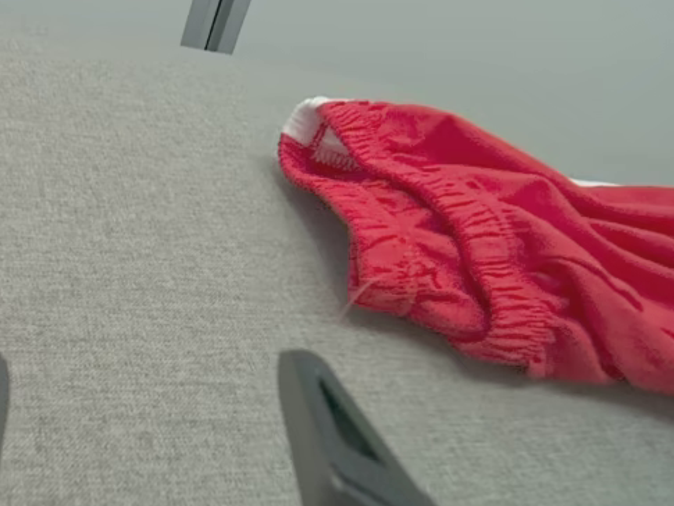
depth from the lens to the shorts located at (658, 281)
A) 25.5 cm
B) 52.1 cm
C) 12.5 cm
A) 25.5 cm
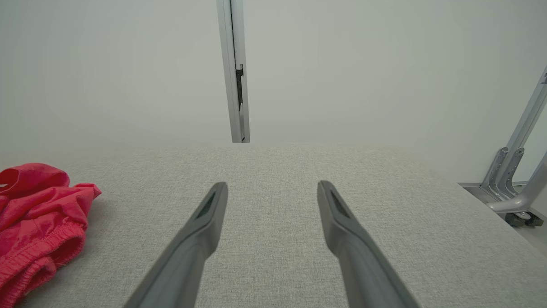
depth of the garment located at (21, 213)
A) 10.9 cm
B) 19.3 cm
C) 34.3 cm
B) 19.3 cm
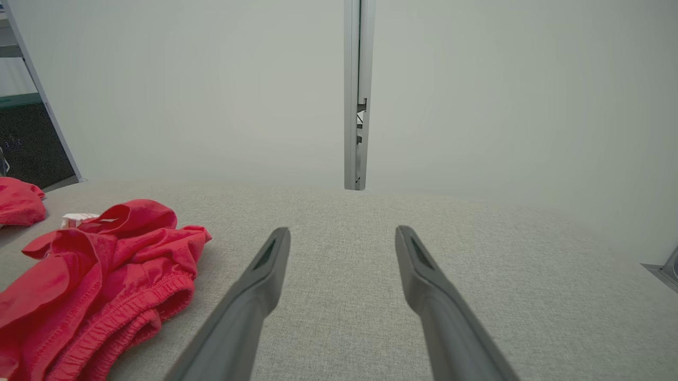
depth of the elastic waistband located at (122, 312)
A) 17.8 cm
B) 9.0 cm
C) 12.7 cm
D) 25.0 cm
A) 17.8 cm
